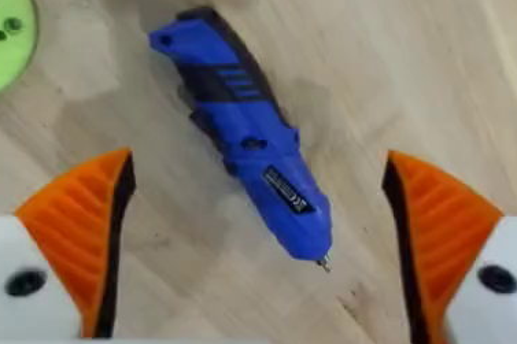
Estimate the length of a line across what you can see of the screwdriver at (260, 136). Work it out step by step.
Physical size ~ 4.8 cm
Endpoints: (222, 159), (286, 122)
Apparent size = sqrt((286 - 222)**2 + (159 - 122)**2) = 74 px
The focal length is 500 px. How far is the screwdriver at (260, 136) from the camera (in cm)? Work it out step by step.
Distance from the camera = focal length * physical size / apparent size = 500 * 4.8 / 74 = 32.4 cm
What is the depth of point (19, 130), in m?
0.309
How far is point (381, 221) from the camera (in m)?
0.432
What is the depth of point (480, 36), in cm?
39.5
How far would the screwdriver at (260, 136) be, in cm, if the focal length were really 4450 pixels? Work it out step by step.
Distance from the camera = focal length * physical size / apparent size = 4450 * 4.8 / 74 = 288.6 cm
